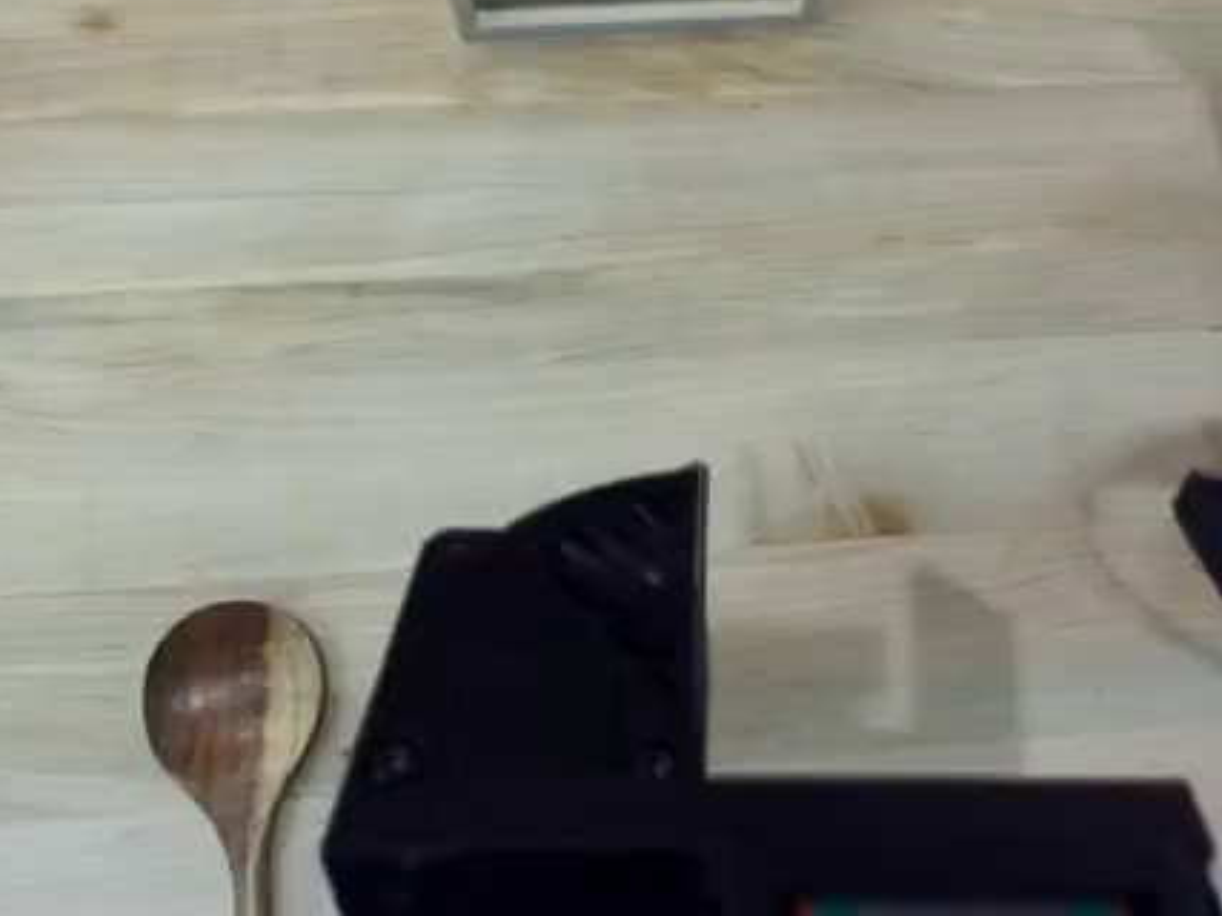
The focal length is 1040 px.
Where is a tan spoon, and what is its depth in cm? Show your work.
Location: (236, 685)
Edge pixels: (147, 731), (294, 771)
Apparent size = √((294 − 147)² + (771 − 731)²) = 152 px
Real size ≈ 6.2 cm
Distance = focal length × real size ÷ apparent size = 1040 × 6.2 ÷ 152 = 42.4 cm
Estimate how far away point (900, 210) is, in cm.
51.8
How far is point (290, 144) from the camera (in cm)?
51.0
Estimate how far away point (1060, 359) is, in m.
0.501
